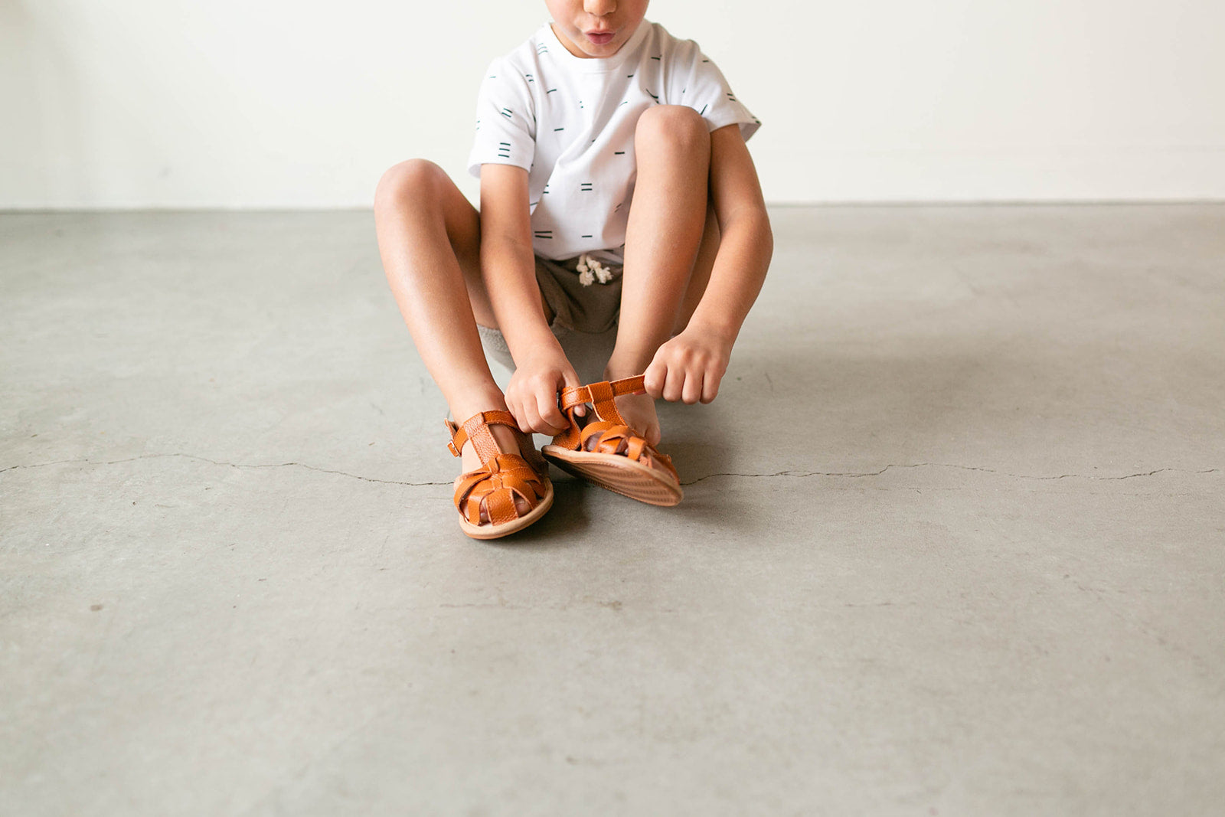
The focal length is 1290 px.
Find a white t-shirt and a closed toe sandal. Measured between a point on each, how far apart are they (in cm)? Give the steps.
White t-shirt: pixel (588, 128), depth ≈ 135.8 cm
Closed toe sandal: pixel (612, 447), depth ≈ 115.6 cm
Difference in the image plane ≈ 33.3 cm
Depth difference = 135.8 - 115.6 = 20.2 cm
Straight-line distance = √(difference in the image plane² + depth difference²) = √(33.3² + 20.2²) = 38.9 cm
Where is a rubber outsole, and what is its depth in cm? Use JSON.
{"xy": [618, 475], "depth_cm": 115.4}
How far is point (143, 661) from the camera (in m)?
1.022
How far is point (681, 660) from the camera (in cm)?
100.7
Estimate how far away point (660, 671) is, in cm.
99.7
